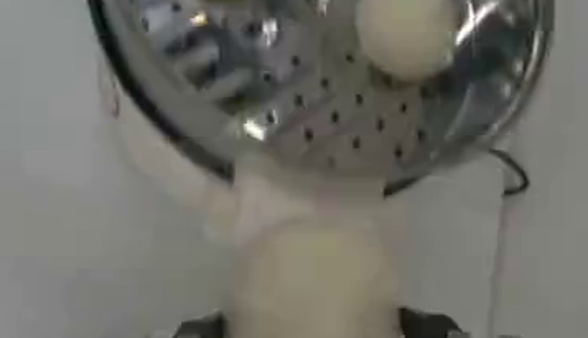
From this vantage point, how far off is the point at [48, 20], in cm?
The depth is 46.6 cm.
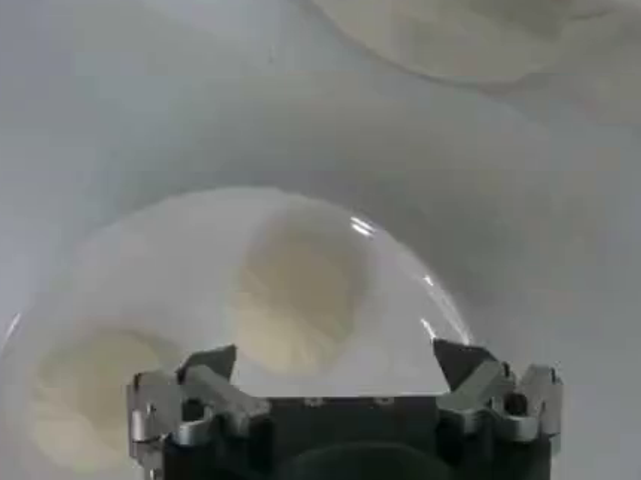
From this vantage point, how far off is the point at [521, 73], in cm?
The depth is 34.6 cm.
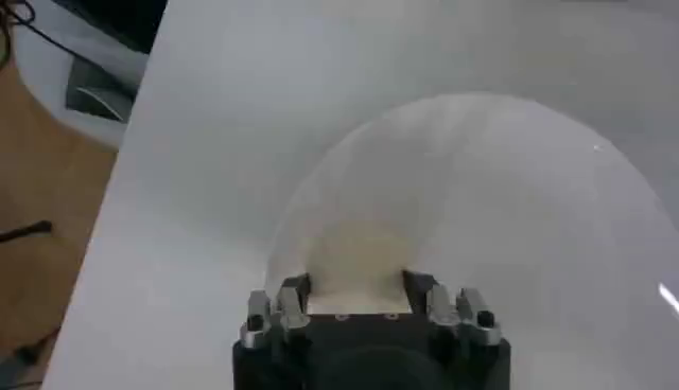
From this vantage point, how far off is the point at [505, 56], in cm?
The depth is 28.4 cm.
